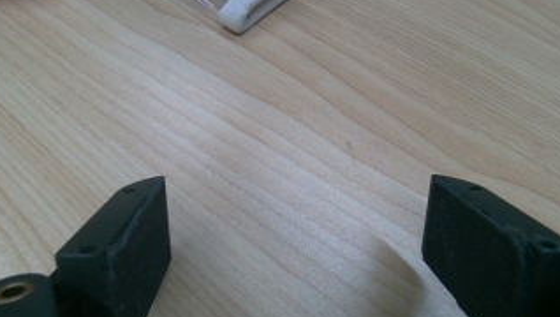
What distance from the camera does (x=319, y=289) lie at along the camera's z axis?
0.102 meters

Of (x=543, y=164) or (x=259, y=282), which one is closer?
(x=259, y=282)

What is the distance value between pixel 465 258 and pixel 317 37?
10.9 centimetres

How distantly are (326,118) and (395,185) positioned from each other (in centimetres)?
3.3

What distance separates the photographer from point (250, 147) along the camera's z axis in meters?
0.125

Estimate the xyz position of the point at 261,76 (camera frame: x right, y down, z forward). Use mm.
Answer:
(-7, -30, 143)

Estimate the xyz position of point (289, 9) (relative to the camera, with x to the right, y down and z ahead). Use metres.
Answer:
(0.004, -0.064, 0.167)

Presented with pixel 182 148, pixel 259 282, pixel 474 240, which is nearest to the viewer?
pixel 474 240

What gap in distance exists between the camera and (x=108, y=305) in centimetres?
5.8

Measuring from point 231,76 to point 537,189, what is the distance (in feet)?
0.366

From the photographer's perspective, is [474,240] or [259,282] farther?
[259,282]

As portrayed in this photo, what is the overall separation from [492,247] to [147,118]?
0.104m

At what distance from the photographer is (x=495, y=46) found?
169 mm

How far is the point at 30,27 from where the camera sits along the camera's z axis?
14.3cm

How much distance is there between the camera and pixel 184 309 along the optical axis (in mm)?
95

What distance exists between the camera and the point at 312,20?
0.165 metres

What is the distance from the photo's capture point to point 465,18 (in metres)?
0.178

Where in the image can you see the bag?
(272,0)
